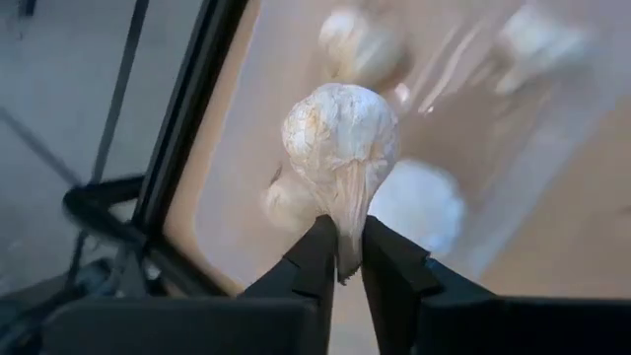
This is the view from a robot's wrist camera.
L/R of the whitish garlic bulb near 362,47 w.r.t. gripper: right
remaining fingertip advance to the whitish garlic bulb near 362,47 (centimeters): 11.8
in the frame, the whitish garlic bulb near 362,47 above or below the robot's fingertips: above
